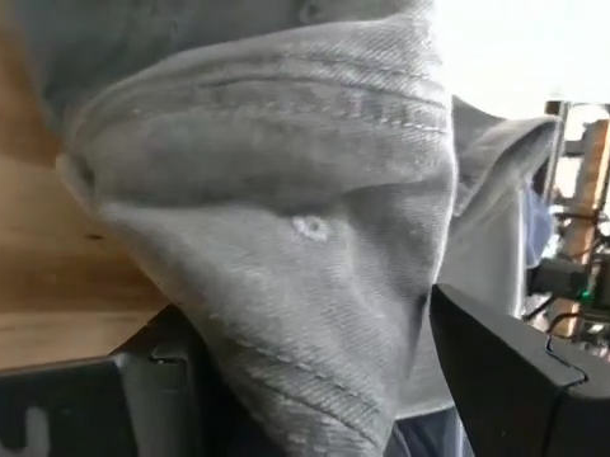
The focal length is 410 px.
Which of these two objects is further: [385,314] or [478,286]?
[478,286]

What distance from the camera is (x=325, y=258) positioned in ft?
0.285

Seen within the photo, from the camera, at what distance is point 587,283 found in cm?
51.2

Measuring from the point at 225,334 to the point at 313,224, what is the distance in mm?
30

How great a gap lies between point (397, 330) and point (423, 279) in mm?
15

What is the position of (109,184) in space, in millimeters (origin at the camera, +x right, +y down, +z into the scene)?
(-41, -9, 89)

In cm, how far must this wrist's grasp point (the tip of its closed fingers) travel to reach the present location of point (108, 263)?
9.7

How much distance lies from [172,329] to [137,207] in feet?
0.091

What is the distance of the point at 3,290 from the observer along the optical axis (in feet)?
0.421

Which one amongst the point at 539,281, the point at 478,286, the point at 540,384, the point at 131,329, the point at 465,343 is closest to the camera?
the point at 540,384

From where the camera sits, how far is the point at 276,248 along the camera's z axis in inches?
3.29

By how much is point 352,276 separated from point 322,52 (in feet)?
0.157

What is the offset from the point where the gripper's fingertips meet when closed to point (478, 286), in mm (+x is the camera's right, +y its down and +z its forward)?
(81, 12, 115)

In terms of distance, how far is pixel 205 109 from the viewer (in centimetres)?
8.7

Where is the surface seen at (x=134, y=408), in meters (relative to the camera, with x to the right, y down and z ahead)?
(-0.017, 0.018, 0.042)

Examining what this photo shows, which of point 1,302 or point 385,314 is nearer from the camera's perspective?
point 385,314

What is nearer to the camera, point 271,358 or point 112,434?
point 112,434

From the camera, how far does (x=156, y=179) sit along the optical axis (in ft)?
0.286

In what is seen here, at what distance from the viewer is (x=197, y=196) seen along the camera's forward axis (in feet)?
0.290

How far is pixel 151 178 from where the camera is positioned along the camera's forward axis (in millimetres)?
87

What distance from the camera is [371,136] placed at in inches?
3.50

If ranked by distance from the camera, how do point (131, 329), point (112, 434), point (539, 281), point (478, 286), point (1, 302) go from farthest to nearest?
point (539, 281), point (478, 286), point (131, 329), point (1, 302), point (112, 434)

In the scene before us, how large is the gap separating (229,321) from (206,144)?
37mm

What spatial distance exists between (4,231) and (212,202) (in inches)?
3.15

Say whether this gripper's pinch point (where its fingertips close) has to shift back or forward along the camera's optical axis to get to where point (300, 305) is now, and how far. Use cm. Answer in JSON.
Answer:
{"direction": "back", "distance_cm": 3.0}

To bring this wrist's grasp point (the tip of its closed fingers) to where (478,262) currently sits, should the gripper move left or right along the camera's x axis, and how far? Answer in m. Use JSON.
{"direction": "right", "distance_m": 0.081}

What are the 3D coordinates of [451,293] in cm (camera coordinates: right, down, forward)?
(3.5, 1.6, 9.8)
